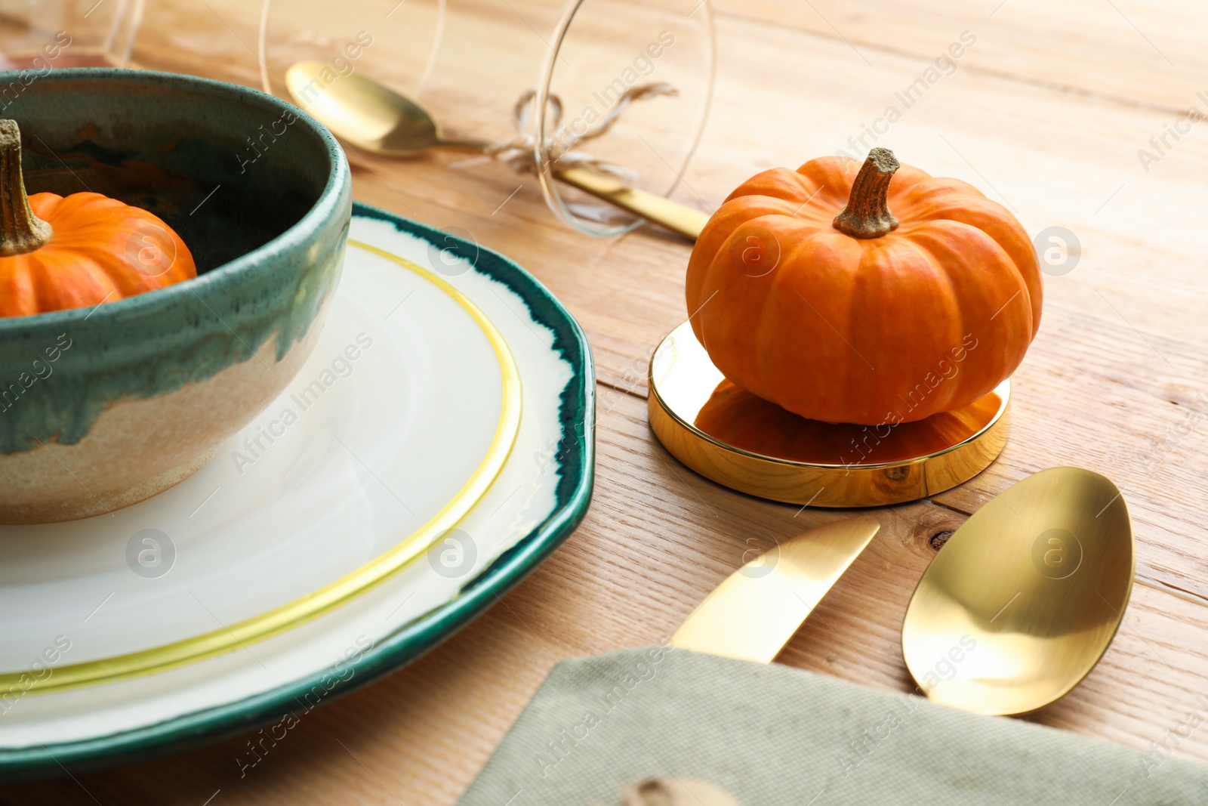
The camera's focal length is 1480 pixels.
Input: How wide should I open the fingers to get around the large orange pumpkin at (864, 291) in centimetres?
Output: 8.8
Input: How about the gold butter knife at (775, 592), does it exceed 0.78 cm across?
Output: yes
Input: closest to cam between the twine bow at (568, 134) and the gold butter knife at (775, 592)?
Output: gold butter knife
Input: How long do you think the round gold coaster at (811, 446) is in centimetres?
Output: 8.6
